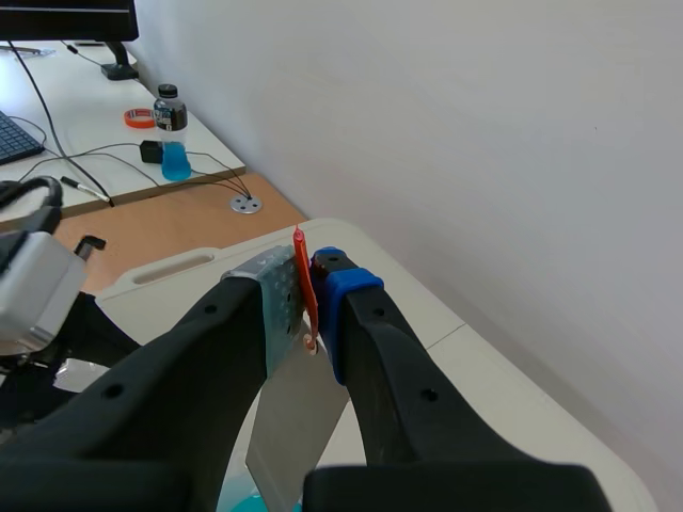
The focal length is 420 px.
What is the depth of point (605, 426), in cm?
58.3
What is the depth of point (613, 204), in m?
0.489
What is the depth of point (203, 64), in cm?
117.1
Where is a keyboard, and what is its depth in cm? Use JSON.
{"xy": [17, 144], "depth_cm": 99.6}
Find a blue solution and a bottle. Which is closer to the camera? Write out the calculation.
Blue solution: at (176, 170), depth ~ 102.3 cm
Bottle: at (169, 107), depth ~ 90.6 cm
Compare the depths: 90.6 < 102.3
Answer: bottle
